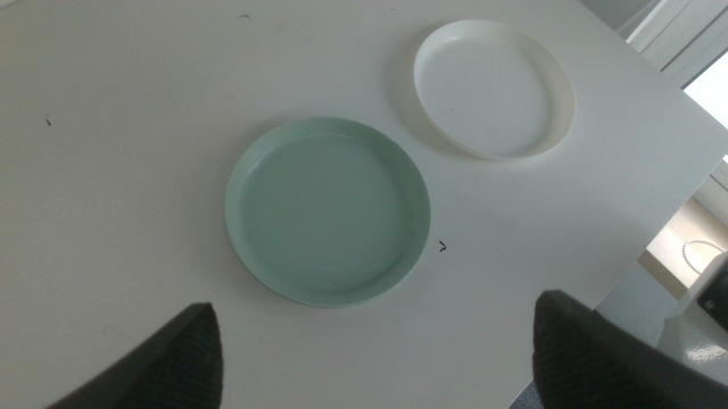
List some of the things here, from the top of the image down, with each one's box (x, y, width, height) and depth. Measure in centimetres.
- white plate: [414, 20, 162, 139]; 61.0 cm
- green plate: [225, 118, 205, 189]; 49.2 cm

